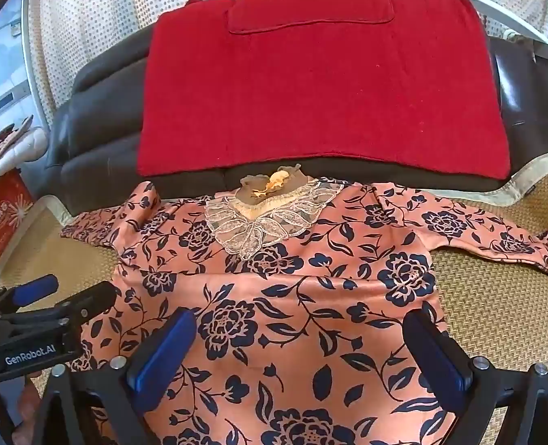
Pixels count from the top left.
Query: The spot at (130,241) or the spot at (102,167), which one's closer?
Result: The spot at (130,241)
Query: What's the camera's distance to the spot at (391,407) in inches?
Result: Roughly 6.6 in
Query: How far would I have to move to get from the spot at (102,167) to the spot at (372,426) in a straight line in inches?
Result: Roughly 32.9 in
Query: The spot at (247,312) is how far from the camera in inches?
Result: Roughly 11.1 in
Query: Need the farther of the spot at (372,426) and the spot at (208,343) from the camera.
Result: The spot at (208,343)
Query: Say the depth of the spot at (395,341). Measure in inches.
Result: Roughly 8.6 in
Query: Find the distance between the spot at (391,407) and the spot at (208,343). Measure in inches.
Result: Roughly 8.2 in
